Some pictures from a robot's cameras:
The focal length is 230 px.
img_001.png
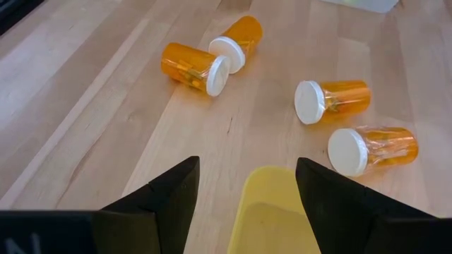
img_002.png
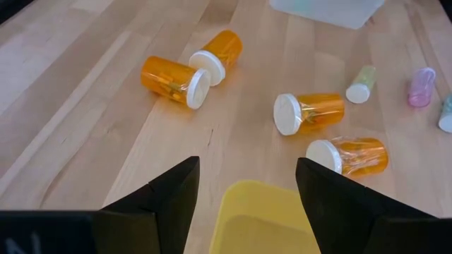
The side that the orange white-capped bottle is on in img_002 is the right.
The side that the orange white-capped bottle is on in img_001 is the right.
